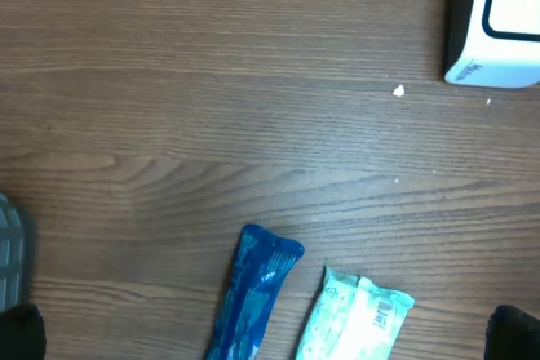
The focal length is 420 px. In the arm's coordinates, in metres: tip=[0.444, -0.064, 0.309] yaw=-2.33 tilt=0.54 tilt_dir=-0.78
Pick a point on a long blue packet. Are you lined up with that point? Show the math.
Long blue packet: pixel (266, 257)
Where the gripper would land: (253, 244)
Gap right in the image ≈ 0.012 m
Gap up in the image ≈ -0.011 m
Image right, in the arm's axes = (cos(yaw), sin(yaw)) = (cos(-2.33), sin(-2.33)) = (-0.688, -0.725)
Image up, in the arm's axes = (-sin(yaw), cos(yaw)) = (0.725, -0.688)
Move = gap right * image right + gap up * image up = 0.012 * (-0.688, -0.725) + (-0.011) * (0.725, -0.688) = (-0.016, -0.001) m
Goal = tip + move = (0.444, -0.064) + (-0.016, -0.001) = (0.428, -0.065) m
Distance to move = sqrt((-0.016)^2 + (-0.001)^2) = 0.016 m
Lined up (within 0.02 m)? 0.016 < 0.02, so yes
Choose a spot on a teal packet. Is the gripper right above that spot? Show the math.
Teal packet: pixel (358, 314)
Where the gripper would land: (253, 244)
Gap right in the image ≈ 0.094 m
Gap up in the image ≈ -0.060 m
Image right, in the arm's axes = (cos(yaw), sin(yaw)) = (cos(-2.33), sin(-2.33)) = (-0.688, -0.725)
Image up, in the arm's axes = (-sin(yaw), cos(yaw)) = (0.725, -0.688)
Move = gap right * image right + gap up * image up = 0.094 * (-0.688, -0.725) + (-0.060) * (0.725, -0.688) = (-0.108, -0.027) m
Goal = tip + move = (0.444, -0.064) + (-0.108, -0.027) = (0.336, -0.091) m
Distance to move = sqrt((-0.108)^2 + (-0.027)^2) = 0.111 m
Lined up (within 0.02 m)? 0.111 >= 0.02, so no
